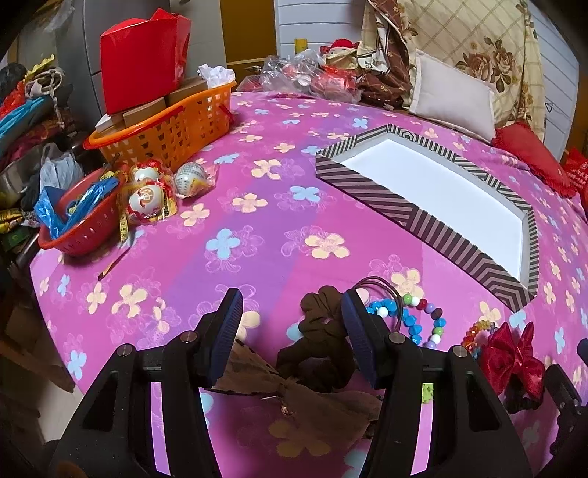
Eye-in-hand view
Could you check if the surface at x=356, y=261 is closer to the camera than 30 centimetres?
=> Yes
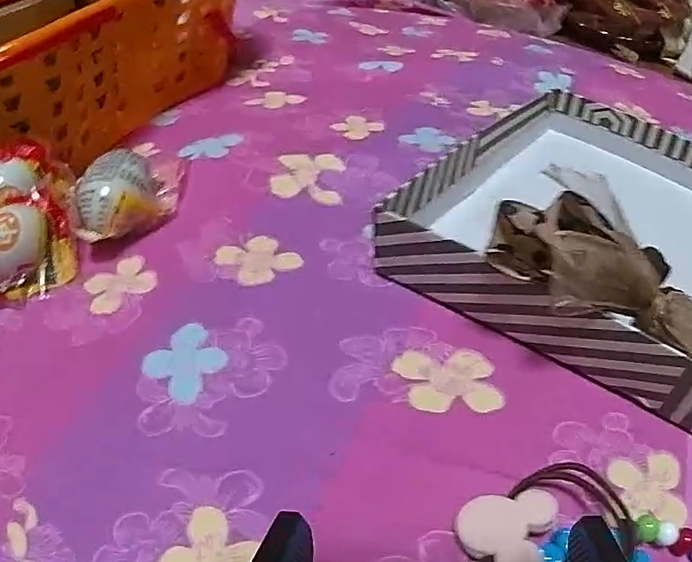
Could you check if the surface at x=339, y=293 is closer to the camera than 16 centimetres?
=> No
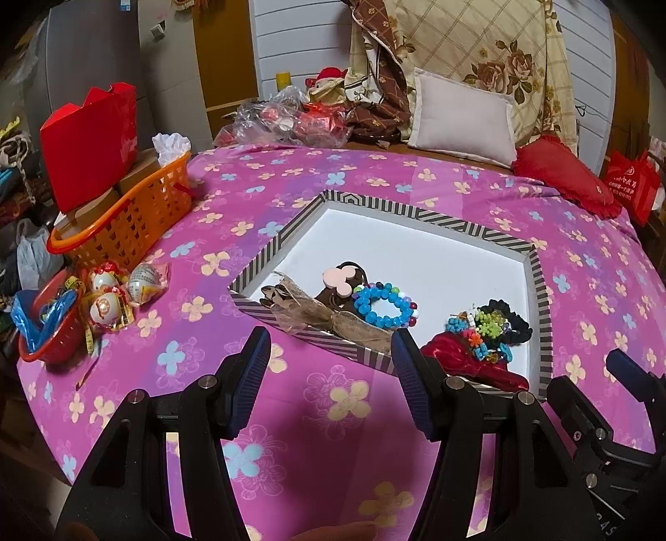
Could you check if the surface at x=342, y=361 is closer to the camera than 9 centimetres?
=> No
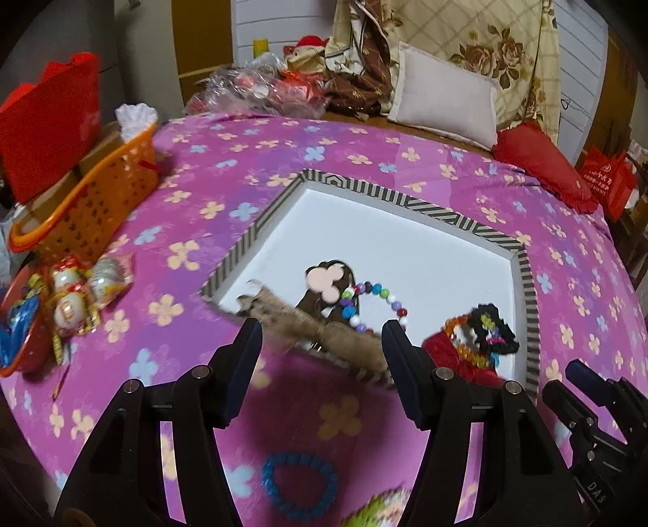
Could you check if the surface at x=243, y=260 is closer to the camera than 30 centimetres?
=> Yes
